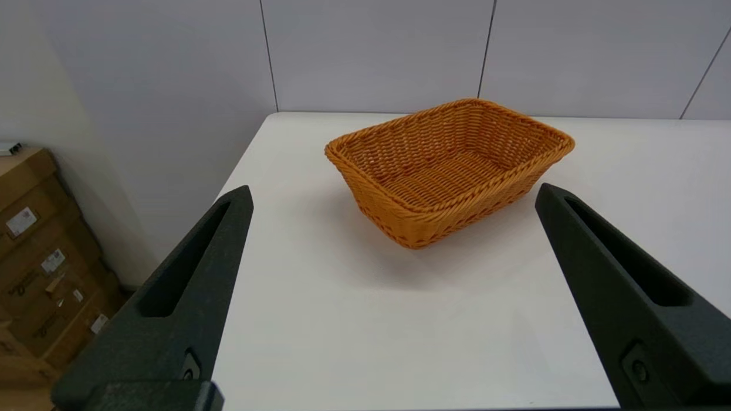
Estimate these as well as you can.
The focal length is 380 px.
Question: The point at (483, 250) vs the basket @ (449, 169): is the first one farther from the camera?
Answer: no

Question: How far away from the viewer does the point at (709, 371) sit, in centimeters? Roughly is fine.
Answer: The depth is 6 centimeters.

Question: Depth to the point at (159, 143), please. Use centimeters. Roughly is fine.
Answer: Roughly 82 centimeters from the viewpoint.

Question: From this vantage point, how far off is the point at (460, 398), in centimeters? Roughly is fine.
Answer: Approximately 31 centimeters.

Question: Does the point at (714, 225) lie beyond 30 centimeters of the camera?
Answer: yes

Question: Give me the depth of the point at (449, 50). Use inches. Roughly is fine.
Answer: 26 inches or so.

